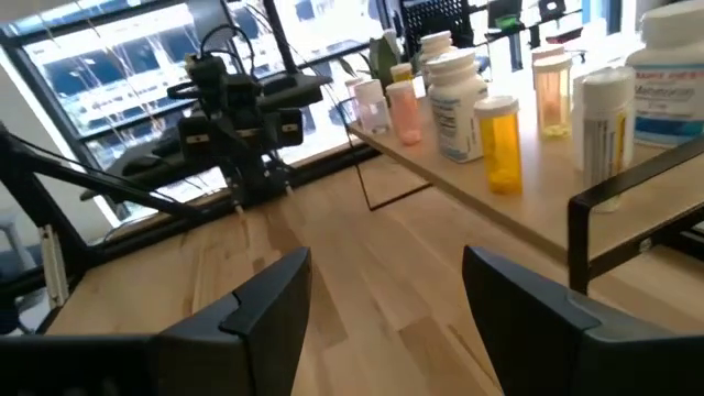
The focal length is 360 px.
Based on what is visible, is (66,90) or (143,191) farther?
(66,90)

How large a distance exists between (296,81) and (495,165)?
0.975 m

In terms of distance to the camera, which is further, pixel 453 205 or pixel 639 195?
pixel 453 205

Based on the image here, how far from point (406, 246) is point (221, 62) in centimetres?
40.5

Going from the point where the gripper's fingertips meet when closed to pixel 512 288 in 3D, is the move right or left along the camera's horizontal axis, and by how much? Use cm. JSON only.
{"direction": "right", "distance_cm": 2.3}

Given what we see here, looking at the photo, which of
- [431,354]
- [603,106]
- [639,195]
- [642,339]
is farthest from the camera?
[431,354]

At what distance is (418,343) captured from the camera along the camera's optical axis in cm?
32.7

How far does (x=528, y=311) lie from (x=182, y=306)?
507 mm

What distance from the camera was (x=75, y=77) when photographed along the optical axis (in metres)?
2.550

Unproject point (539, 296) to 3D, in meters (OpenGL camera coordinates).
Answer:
(0.036, -0.020, -0.071)

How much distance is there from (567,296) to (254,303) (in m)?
0.062

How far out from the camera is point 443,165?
0.995 ft

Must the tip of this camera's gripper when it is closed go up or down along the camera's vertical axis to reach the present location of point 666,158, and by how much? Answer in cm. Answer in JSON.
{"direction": "up", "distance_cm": 3.7}

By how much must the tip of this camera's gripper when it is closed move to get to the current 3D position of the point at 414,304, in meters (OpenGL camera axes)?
(0.047, -0.092, -0.261)

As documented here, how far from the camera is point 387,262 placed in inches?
17.29

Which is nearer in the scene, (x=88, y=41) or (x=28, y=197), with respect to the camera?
(x=28, y=197)

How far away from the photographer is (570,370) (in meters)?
0.061

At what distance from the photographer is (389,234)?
1.606 ft

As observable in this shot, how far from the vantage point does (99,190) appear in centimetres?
65.0

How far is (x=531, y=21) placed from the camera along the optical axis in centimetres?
259.3

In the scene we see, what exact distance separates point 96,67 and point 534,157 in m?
3.229

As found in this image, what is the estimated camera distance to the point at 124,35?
258.4 centimetres

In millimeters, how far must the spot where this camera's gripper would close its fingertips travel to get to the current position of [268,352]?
51

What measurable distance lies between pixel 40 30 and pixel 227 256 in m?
2.967

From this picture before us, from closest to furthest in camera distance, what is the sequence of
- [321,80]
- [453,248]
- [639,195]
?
[639,195] < [453,248] < [321,80]

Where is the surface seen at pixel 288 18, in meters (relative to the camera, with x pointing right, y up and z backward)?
(-0.618, 1.582, -3.113)

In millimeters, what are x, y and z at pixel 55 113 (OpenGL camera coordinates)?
(-2198, 610, -2550)
